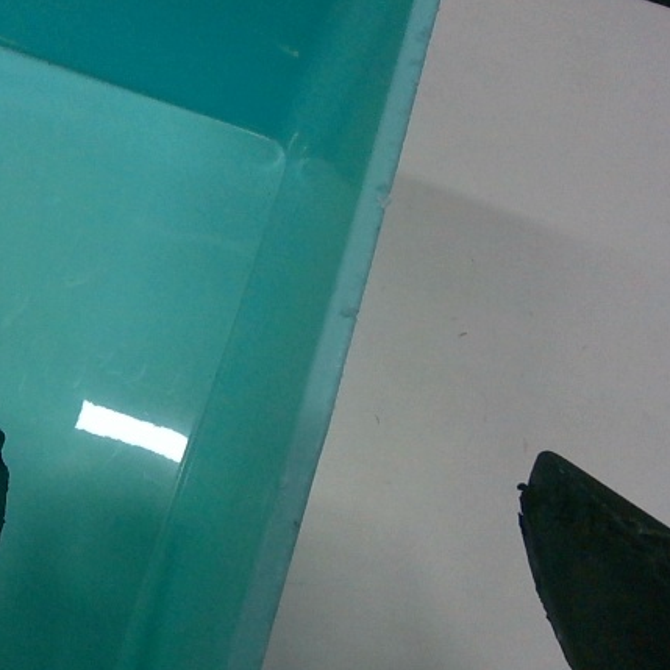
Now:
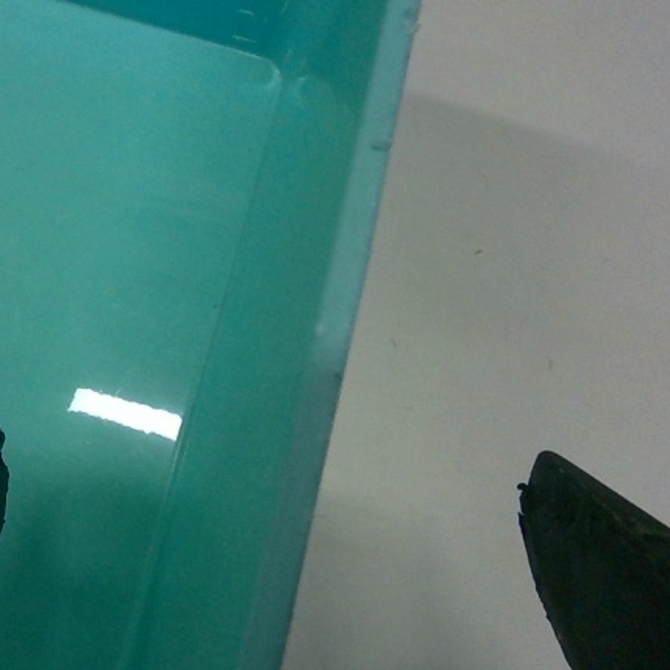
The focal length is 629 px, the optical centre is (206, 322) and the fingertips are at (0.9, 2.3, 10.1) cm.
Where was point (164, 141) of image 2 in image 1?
[174, 212]
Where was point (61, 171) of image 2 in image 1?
[76, 237]
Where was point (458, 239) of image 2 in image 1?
[444, 322]
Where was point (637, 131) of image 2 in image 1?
[622, 223]
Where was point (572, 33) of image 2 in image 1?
[565, 126]
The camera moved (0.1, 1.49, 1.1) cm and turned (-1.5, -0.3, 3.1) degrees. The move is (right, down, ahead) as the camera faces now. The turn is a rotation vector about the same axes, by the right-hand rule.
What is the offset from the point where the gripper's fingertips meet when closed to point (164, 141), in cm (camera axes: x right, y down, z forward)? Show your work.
In image 1: (174, 212)
Lens distortion: small
Without the rotation = (174, 212) rotated by (1.5, 0.3, -3.1) degrees = (171, 197)
Parallax in y = 197 − 141 = 56 px
Pixels from centre = 197 − 322 = -125 px
Depth = (focal length × move down − pixels from centre × move ahead) ÷ parallax = (629 × 1.49 − (-125) × 1.1) ÷ 56 = (937.21 − (-137.5)) ÷ 56 = 1074.71 ÷ 56 = 19.2 cm
Right of the camera = (x − centre x) × depth ÷ focal length = (164 − 206) × 19.2 ÷ 629 = -1.3 cm
Down from the camera = (y − centre y) × depth ÷ focal length = (141 − 322) × 19.2 ÷ 629 = -5.5 cm
Offset = (right, down, depth) − fingertips = (-1.3, -5.5, 19.2) − (0.9, 2.3, 10.1) = (-2.2, -7.8, 9.1) cm
Would the fingertips close on that exact spot? no
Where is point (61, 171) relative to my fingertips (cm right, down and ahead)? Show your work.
In image 1: (76, 237)
Lens distortion: small
Without the rotation = (76, 237) rotated by (1.5, 0.3, -3.1) degrees = (74, 227)
Parallax in y = 227 − 171 = 56 px
Pixels from centre = 227 − 322 = -95 px
Depth = (focal length × move down − pixels from centre × move ahead) ÷ parallax = (629 × 1.49 − (-95) × 1.1) ÷ 56 = (937.21 − (-104.5)) ÷ 56 = 1041.71 ÷ 56 = 18.6 cm
Right of the camera = (x − centre x) × depth ÷ focal length = (61 − 206) × 18.6 ÷ 629 = -4.3 cm
Down from the camera = (y − centre y) × depth ÷ focal length = (171 − 322) × 18.6 ÷ 629 = -4.5 cm
Offset = (right, down, depth) − fingertips = (-4.3, -4.5, 18.6) − (0.9, 2.3, 10.1) = (-5.2, -6.8, 8.5) cm
Would the fingertips close on that exact spot? no
